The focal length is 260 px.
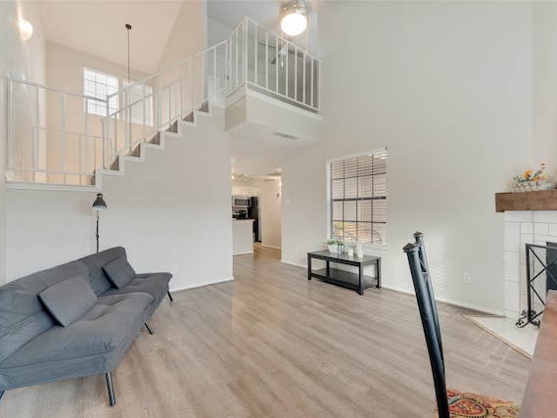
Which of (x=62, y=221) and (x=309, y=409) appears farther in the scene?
(x=62, y=221)

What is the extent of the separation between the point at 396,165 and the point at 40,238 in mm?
4469

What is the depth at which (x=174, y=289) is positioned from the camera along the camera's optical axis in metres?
3.67

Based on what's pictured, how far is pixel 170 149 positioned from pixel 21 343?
2721mm

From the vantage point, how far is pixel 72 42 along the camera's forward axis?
566cm

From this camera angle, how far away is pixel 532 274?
2549 millimetres

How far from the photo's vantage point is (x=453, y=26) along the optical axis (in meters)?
3.09

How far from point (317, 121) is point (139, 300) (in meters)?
3.92

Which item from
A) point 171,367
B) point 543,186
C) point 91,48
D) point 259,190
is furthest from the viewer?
point 259,190

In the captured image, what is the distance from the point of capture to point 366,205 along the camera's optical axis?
4.19 meters

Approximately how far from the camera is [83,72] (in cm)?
595

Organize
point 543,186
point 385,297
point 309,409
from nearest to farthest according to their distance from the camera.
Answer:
point 309,409 → point 543,186 → point 385,297

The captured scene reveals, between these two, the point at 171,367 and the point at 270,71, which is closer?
the point at 171,367

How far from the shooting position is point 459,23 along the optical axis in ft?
9.95

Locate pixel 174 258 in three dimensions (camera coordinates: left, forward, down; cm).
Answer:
(152, 370, 73)

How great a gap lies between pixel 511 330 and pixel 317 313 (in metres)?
1.81

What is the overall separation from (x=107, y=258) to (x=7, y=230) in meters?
0.98

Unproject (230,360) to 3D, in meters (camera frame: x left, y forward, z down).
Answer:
(0.38, 2.01, 1.20)

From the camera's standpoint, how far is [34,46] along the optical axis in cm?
406

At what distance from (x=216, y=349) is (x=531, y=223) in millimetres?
3236

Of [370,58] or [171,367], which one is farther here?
[370,58]

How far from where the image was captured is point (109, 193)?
10.5ft

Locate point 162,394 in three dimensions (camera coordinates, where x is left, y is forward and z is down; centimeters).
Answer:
(76, 165, 121)
